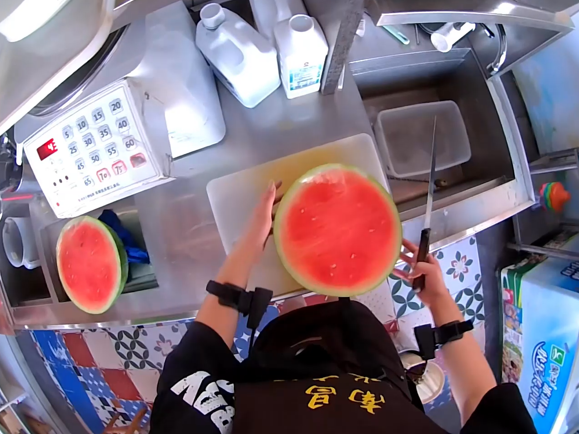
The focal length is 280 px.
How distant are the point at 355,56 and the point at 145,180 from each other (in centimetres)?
59.6

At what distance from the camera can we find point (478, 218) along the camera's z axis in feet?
1.981

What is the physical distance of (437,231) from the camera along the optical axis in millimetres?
613

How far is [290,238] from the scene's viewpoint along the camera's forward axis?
48.5cm

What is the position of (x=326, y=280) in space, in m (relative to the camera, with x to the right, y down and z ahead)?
(0.064, 0.111, 0.479)

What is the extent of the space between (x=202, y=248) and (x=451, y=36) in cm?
80.7

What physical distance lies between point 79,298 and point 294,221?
60.6cm

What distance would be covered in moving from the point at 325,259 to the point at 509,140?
2.087 feet

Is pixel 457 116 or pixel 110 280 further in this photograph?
pixel 457 116

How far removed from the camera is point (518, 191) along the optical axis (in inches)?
23.66

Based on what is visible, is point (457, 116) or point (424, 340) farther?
point (457, 116)

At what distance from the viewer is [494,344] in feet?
4.640

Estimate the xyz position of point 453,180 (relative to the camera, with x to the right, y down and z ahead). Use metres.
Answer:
(0.596, -0.124, 0.883)

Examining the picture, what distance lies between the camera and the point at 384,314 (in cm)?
145.0

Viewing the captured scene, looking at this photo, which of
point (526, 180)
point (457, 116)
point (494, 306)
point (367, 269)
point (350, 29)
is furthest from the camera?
point (494, 306)

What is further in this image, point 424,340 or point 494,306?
point 494,306

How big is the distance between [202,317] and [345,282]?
249 millimetres

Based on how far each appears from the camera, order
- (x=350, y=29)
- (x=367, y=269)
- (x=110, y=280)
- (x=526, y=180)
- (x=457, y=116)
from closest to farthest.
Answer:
(x=350, y=29), (x=367, y=269), (x=110, y=280), (x=526, y=180), (x=457, y=116)

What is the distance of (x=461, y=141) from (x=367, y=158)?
49.0cm

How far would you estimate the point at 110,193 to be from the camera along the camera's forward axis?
28.9 cm

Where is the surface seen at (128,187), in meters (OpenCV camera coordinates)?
(-0.191, -0.031, 0.290)

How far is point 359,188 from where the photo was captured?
19.44 inches

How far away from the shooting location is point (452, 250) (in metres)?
1.433
